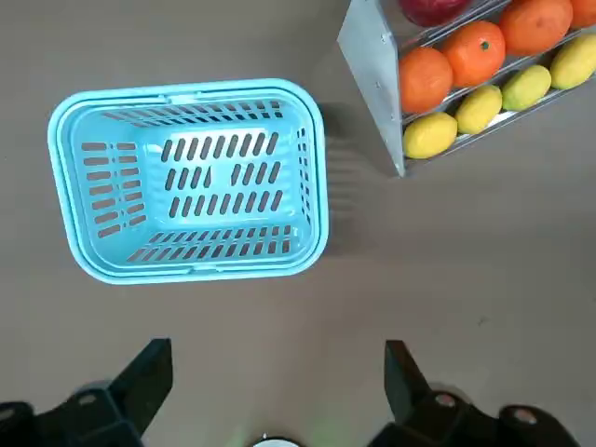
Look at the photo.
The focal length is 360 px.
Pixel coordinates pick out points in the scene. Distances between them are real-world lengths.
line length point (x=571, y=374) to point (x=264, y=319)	0.586 meters
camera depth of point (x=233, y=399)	0.689 meters
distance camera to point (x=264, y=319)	0.654 meters
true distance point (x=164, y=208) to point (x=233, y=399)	0.384 meters
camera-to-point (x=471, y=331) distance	0.657 meters
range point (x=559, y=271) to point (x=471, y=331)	0.184 meters
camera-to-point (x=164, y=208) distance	0.613 meters
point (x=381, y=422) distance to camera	0.700 meters
